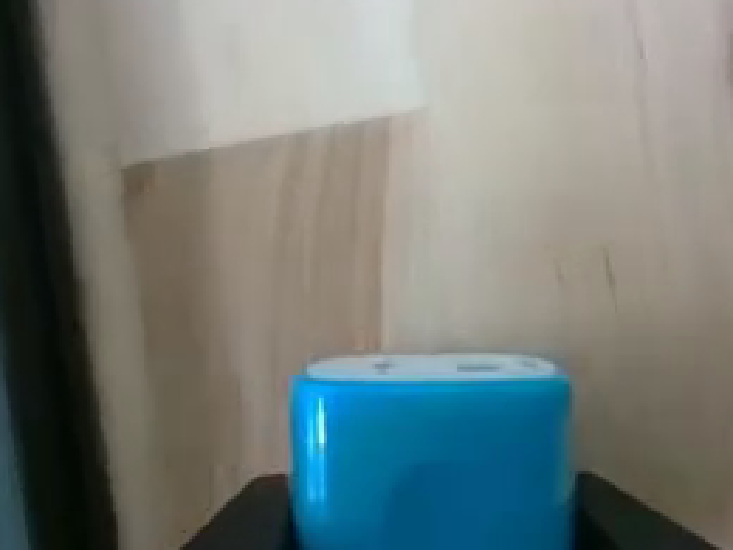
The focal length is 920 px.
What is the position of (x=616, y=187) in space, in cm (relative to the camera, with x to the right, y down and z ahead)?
(2.9, -1.0, 10.9)

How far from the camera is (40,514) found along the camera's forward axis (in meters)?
0.116

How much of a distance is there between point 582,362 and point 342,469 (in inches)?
1.50

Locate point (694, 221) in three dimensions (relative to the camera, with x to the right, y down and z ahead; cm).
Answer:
(3.8, -0.6, 10.6)

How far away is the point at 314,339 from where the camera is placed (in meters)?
0.119

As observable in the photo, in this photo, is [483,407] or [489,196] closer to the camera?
[483,407]

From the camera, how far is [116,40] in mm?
126

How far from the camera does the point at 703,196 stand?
0.106 metres

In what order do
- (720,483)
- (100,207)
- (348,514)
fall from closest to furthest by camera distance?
1. (348,514)
2. (720,483)
3. (100,207)

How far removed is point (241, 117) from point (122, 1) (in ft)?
0.077

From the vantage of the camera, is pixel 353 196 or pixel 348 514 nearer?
pixel 348 514

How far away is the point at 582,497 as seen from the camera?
0.097 meters

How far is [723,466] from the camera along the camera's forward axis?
106 mm

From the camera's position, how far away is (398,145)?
0.380 feet

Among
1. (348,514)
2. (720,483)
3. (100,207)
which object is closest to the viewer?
(348,514)

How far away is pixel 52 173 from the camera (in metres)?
0.126

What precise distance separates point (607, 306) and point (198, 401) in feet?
0.181

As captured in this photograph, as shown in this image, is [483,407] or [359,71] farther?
[359,71]

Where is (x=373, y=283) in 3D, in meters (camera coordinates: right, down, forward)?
(0.001, 0.001, 0.117)

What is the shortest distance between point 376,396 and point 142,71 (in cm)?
6.3

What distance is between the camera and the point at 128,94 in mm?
126
